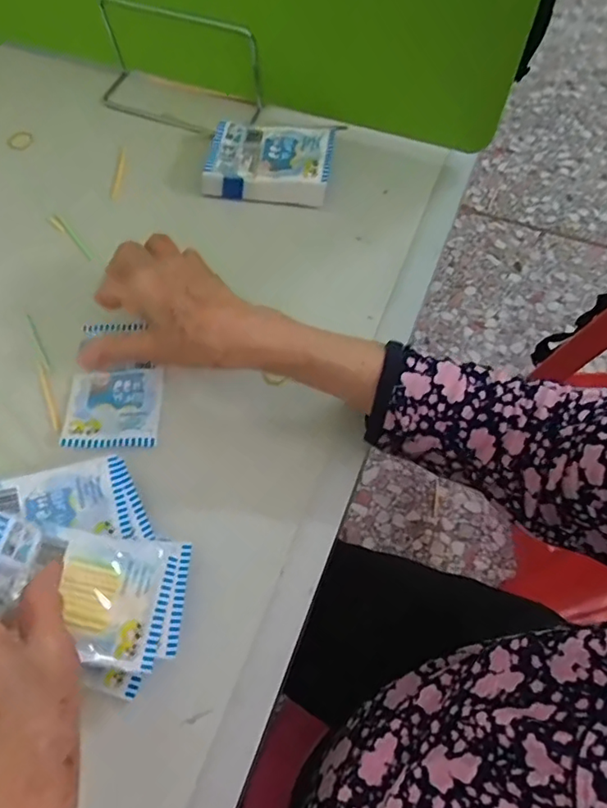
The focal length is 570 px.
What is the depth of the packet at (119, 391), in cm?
41.9
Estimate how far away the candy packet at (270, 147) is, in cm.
49.5
